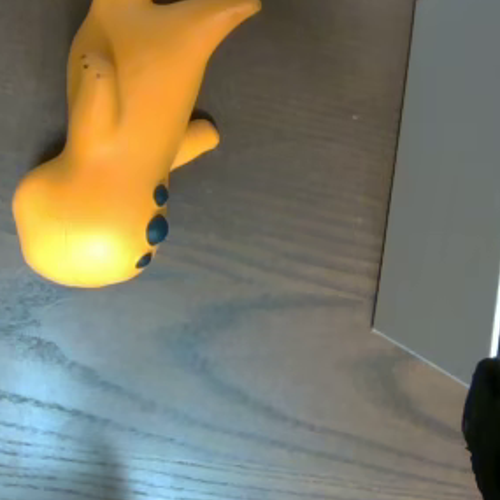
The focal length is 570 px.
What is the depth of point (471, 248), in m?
0.240
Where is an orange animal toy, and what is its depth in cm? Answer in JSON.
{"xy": [92, 195], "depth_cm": 23.3}
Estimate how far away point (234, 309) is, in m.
0.307
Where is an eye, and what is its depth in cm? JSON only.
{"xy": [158, 227], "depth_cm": 24.2}
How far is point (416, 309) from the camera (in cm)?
27.5
